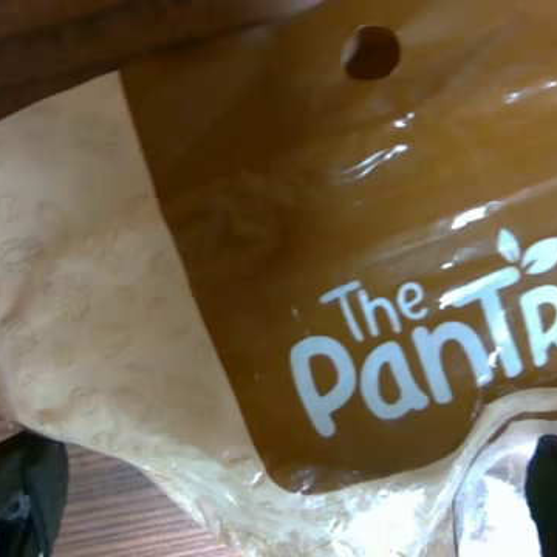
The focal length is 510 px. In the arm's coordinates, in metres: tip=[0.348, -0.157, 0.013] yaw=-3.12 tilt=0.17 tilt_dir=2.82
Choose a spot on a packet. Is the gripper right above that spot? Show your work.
Packet: pixel (430, 265)
Going straight down, the gripper lands at: (287, 457)
Error right in the image ≈ 0.024 m
Error up in the image ≈ 0.037 m
Image right, in the arm's axes = (cos(yaw), sin(yaw)) = (cos(-3.12), sin(-3.12)) = (-1.000, -0.022)
Image up, in the arm's axes = (-sin(yaw), cos(yaw)) = (0.022, -1.000)
Move = error right * image right + error up * image up = 0.024 * (-1.000, -0.022) + 0.037 * (0.022, -1.000) = (-0.023, -0.038) m
Goal = tip + move = (0.348, -0.157) + (-0.023, -0.038) = (0.325, -0.195) m
Distance to move = sqrt((-0.023)^2 + (-0.038)^2) = 0.044 m
Lined up (within 0.02 m)? 0.044 >= 0.02, so no
